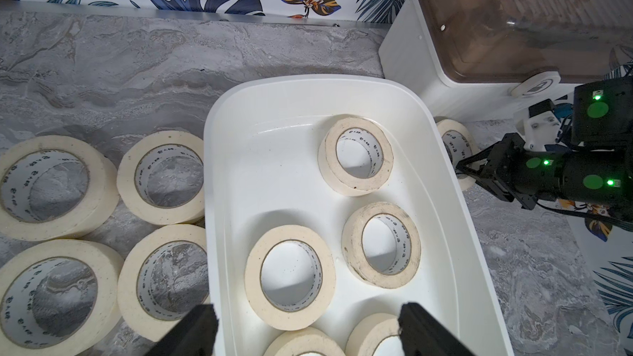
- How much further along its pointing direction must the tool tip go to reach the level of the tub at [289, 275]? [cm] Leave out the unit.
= 18.1
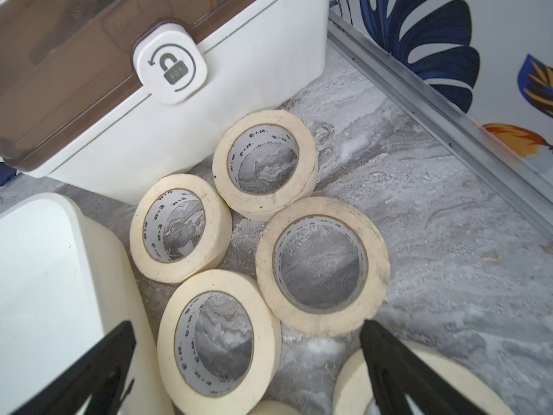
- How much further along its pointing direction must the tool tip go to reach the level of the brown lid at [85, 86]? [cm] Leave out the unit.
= 13.2
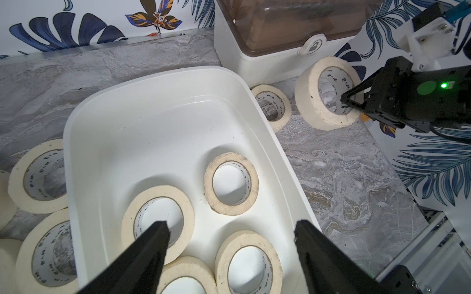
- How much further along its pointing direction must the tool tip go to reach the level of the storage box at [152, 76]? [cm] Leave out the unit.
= 26.3
